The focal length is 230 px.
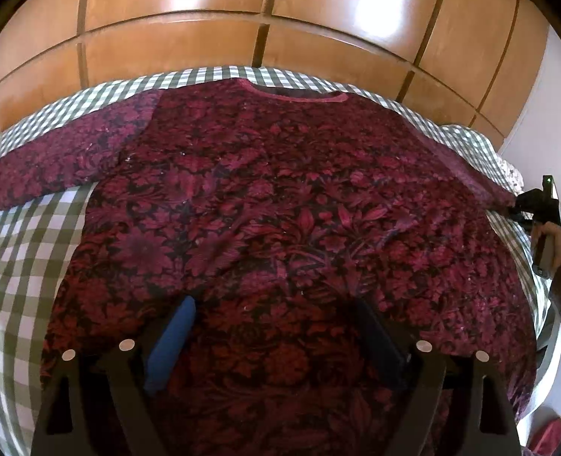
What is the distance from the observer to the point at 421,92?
45.8cm

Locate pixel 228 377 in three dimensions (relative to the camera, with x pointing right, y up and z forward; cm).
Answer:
(-2.3, -6.5, 8.4)

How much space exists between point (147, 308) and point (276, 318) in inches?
2.62

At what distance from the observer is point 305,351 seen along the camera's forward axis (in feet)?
0.301

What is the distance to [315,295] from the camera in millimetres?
111

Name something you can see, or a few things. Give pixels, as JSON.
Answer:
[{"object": "red flowered sweater", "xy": [277, 214]}, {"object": "checked cloth", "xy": [19, 251]}]

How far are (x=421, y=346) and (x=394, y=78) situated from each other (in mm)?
596

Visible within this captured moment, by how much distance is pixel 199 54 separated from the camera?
324 mm

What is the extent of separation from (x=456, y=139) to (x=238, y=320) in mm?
673

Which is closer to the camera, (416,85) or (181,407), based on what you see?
(181,407)

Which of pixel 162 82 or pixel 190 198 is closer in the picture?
pixel 190 198

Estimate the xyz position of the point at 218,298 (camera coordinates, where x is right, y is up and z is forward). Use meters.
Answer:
(-0.029, -0.033, 0.103)

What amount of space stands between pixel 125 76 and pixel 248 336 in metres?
0.504

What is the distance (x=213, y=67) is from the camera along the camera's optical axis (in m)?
0.330

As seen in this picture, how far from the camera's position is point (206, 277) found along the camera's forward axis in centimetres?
11.1

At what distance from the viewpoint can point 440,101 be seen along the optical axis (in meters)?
0.478

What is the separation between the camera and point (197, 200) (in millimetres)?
135

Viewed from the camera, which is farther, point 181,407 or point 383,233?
point 383,233
